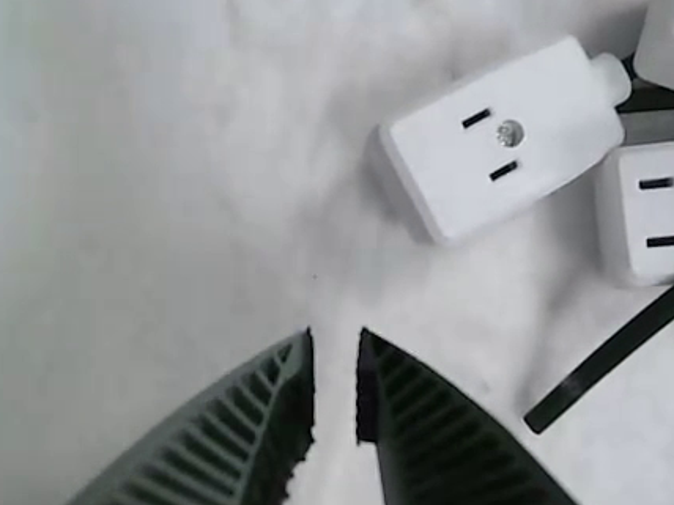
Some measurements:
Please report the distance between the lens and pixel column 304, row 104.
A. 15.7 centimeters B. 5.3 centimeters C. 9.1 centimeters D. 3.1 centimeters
A
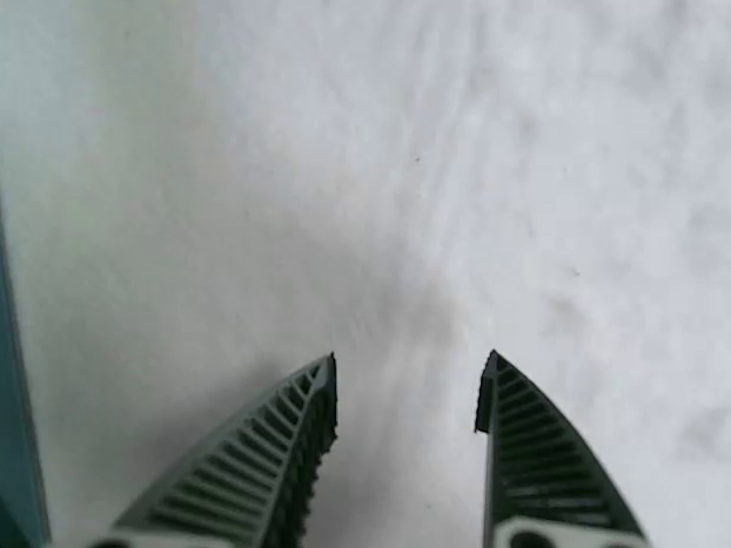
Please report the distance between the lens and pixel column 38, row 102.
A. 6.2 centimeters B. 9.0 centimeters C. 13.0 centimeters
C
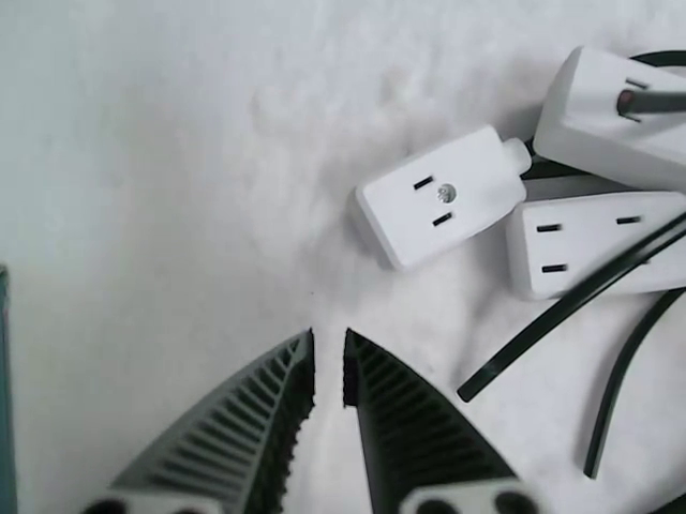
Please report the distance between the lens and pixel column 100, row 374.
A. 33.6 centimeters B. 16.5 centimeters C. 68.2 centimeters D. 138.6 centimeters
B
